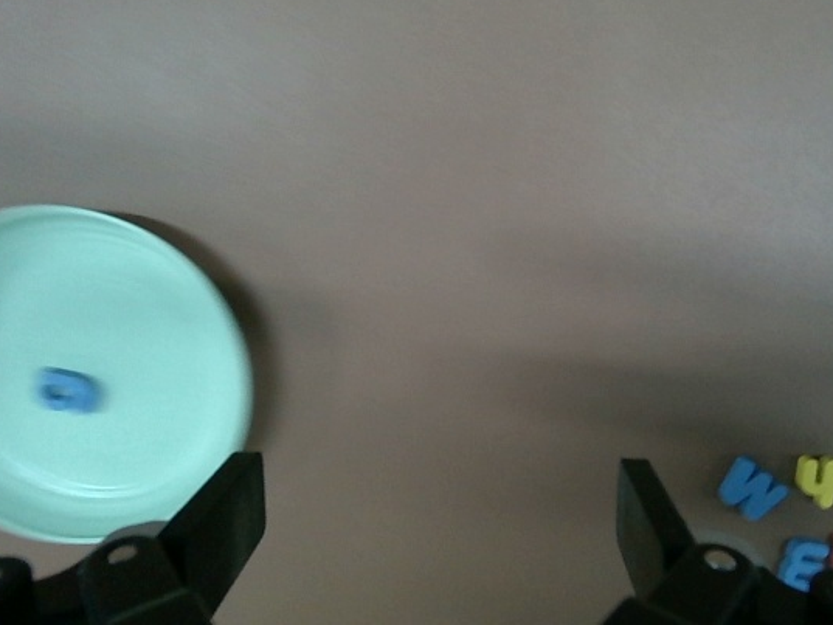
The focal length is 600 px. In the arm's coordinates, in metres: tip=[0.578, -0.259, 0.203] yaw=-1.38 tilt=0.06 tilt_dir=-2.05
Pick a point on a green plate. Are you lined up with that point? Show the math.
Green plate: pixel (114, 368)
Going straight down, the gripper lands at: (446, 319)
Gap right in the picture: about -0.200 m
Gap up in the picture: about -0.023 m
Picture right, in the arm's axes = (cos(yaw), sin(yaw)) = (cos(-1.38), sin(-1.38)) = (0.190, -0.982)
Picture up, in the arm's axes = (-sin(yaw), cos(yaw)) = (0.982, 0.190)
Move = gap right * picture right + gap up * picture up = -0.200 * (0.190, -0.982) + (-0.023) * (0.982, 0.190) = (-0.061, 0.192) m
Target = tip + move = (0.578, -0.259) + (-0.061, 0.192) = (0.517, -0.067) m
Length of the move = sqrt((-0.061)^2 + 0.192^2) = 0.201 m
Lined up (within 0.02 m)? 0.201 >= 0.02, so no
